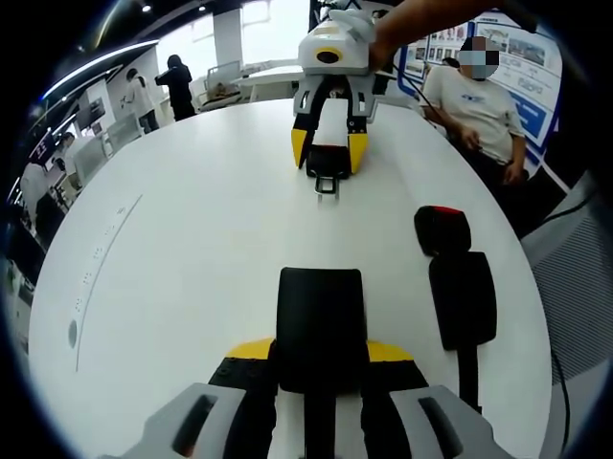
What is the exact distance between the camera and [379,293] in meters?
0.143

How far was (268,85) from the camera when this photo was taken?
62.01 inches

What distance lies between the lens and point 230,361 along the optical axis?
0.075 metres

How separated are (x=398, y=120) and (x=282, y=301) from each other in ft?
1.606

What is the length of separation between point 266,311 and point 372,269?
3.41 inches

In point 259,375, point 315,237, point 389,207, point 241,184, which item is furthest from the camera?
point 241,184

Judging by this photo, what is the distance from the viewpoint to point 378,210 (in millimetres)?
194

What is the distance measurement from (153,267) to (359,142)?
0.259 m

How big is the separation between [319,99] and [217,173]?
0.167 meters

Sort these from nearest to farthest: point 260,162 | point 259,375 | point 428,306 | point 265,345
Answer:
1. point 259,375
2. point 265,345
3. point 428,306
4. point 260,162

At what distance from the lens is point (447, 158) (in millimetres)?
282

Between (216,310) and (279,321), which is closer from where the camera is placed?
(279,321)

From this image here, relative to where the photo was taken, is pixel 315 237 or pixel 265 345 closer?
pixel 265 345

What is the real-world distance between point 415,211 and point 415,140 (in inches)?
8.77

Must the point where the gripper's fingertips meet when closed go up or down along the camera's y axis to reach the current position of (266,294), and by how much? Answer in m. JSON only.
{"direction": "up", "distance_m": 0.023}

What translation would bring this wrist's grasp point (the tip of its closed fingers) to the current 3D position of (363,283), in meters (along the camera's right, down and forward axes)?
(0.033, -0.030, 0.033)

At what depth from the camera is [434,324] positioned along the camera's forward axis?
125 millimetres

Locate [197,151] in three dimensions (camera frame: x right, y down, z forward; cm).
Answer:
(-21.5, -17.3, 29.6)

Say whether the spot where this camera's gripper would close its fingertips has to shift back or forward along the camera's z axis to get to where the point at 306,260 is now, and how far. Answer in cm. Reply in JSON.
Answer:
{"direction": "forward", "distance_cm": 4.5}

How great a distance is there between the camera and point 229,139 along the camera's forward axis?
31.4 cm

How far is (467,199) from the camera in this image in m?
0.214

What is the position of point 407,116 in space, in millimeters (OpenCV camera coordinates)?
(250, -351, 421)

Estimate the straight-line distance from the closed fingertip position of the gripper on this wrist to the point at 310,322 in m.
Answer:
0.022

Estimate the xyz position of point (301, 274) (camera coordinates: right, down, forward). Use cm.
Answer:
(-0.8, 1.7, 11.9)

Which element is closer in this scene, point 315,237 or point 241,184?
point 315,237

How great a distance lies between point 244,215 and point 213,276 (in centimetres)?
7.1

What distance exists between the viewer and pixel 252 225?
184 millimetres
